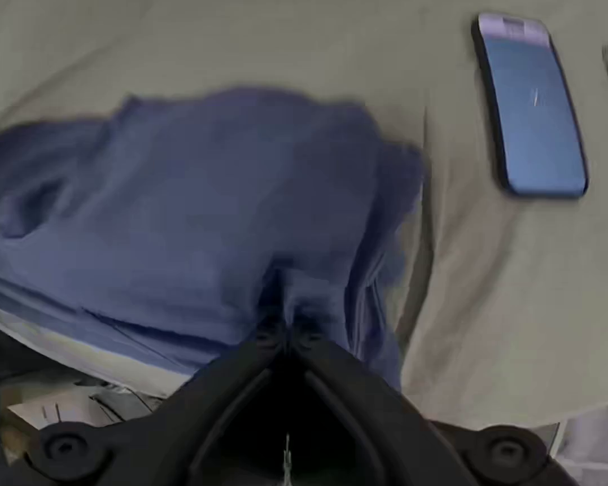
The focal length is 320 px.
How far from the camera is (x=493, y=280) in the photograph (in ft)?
0.55

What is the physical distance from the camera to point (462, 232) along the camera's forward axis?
6.81 inches

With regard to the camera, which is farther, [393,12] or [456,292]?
[393,12]

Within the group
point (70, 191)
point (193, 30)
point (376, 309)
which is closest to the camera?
point (376, 309)

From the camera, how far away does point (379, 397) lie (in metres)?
0.07

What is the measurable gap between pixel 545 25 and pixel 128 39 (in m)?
0.37

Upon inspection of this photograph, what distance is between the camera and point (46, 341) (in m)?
0.18

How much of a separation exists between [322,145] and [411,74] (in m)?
0.09

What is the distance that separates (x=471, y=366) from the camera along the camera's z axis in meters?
0.16

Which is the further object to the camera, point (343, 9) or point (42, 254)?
point (343, 9)

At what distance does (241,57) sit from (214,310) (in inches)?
6.77

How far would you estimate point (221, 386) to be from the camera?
7.3 centimetres

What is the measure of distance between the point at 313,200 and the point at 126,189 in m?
0.12

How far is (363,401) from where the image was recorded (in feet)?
0.23

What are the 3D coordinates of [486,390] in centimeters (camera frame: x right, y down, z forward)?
(10.6, 9.2, 16.1)

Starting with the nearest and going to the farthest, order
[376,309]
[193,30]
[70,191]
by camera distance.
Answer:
[376,309]
[70,191]
[193,30]

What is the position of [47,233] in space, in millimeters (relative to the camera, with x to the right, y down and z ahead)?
(-177, 3, 177)

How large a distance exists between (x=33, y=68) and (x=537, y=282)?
487 mm

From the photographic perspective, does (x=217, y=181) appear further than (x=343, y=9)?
No

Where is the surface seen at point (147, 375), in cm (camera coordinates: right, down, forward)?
(-9.4, 8.5, 17.4)

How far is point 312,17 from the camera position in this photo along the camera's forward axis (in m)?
0.20

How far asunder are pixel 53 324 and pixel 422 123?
283 mm

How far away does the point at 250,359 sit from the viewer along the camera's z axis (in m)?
0.09
